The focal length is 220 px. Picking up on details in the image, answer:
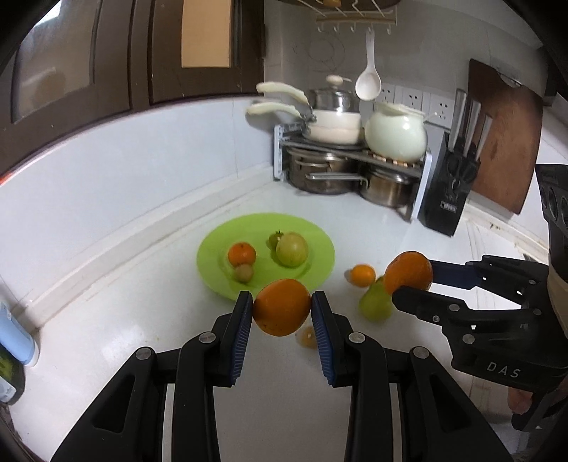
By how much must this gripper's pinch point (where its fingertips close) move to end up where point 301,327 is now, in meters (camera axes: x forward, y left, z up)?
(0.125, -0.024, -0.073)

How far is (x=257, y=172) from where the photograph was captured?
0.574 metres

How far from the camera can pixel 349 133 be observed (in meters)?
0.473

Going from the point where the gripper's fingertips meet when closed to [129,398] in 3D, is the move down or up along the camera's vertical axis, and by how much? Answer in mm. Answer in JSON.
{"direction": "down", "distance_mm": 18}

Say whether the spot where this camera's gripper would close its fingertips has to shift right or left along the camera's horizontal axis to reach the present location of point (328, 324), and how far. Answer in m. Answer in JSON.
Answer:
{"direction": "right", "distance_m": 0.020}

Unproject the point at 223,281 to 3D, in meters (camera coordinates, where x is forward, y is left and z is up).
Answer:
(0.296, 0.082, -0.058)

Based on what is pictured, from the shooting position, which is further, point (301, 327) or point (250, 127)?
point (250, 127)

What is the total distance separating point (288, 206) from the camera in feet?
1.670

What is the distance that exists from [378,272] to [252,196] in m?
0.361

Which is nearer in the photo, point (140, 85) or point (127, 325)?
point (127, 325)

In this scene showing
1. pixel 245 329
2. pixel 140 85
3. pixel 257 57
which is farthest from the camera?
pixel 257 57

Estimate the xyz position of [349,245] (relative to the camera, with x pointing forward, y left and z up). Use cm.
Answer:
(39.1, -12.6, -0.8)

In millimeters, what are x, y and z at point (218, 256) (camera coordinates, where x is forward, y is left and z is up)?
(346, 103, -25)

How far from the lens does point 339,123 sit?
0.463m

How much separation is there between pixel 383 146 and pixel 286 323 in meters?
0.446

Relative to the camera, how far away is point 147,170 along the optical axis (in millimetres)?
333

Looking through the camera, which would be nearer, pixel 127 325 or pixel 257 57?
pixel 127 325

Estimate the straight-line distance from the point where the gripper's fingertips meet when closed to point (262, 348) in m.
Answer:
0.137

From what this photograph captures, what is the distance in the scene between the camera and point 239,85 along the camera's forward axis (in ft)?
1.569

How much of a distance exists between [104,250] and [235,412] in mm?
340

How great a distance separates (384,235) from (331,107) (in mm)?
334

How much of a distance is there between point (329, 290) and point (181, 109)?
0.418 metres

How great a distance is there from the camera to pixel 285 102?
1.779 ft

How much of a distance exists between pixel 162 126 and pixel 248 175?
27.1cm

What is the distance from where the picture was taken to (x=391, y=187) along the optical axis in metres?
0.483

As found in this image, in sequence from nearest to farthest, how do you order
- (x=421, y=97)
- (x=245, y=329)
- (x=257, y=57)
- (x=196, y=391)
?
(x=196, y=391)
(x=245, y=329)
(x=421, y=97)
(x=257, y=57)

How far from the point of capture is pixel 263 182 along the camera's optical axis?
1.979 ft
